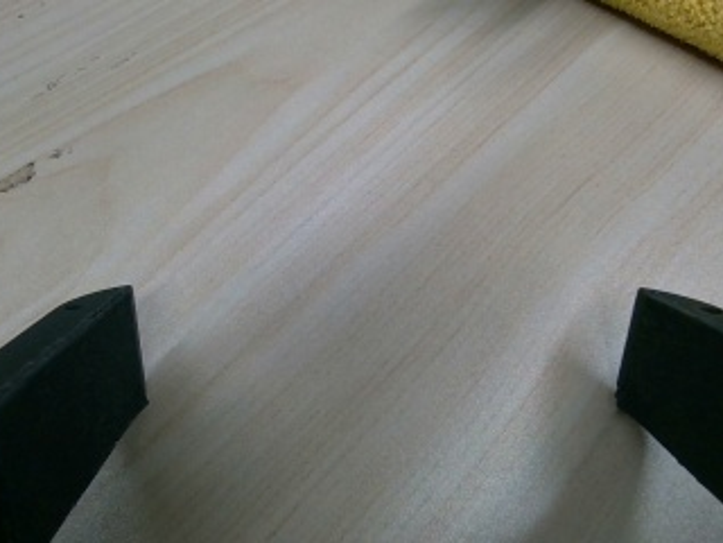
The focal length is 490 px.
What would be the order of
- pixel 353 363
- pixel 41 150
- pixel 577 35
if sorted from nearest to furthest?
pixel 353 363, pixel 41 150, pixel 577 35

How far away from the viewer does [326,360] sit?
0.100 metres

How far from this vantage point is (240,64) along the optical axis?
0.137m

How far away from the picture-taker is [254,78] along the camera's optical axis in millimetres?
135

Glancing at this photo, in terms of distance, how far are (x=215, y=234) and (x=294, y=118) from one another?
0.130 feet

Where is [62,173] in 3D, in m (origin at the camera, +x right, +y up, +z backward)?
(-0.075, 0.025, -0.118)

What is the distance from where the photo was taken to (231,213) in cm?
11.5

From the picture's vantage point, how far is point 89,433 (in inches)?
2.67

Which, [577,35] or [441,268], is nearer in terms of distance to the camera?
[441,268]

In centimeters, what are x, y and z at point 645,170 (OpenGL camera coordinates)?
(7.1, 2.5, -12.6)

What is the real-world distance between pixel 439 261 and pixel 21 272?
0.308 feet

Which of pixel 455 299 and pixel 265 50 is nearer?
pixel 455 299

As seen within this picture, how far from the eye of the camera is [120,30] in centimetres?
14.2

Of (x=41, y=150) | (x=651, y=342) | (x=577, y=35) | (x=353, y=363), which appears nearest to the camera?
(x=651, y=342)

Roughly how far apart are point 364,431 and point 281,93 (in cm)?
9.1

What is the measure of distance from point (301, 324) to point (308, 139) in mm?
51

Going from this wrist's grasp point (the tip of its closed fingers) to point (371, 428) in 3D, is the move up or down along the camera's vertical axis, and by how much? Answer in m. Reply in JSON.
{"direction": "down", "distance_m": 0.023}

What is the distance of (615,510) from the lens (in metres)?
0.091

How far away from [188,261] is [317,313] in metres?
0.032

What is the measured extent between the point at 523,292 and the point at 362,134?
0.056 metres

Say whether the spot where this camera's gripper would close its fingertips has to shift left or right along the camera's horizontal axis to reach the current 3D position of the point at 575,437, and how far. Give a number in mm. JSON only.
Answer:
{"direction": "right", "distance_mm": 37}

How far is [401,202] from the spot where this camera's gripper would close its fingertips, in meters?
0.025

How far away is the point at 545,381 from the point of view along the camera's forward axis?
101 millimetres

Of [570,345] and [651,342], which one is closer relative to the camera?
[651,342]

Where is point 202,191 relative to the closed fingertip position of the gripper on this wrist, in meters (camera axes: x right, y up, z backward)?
(-0.043, 0.027, -0.004)

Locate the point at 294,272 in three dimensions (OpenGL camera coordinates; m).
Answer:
(-0.015, 0.000, -0.109)

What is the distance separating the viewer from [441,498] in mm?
90
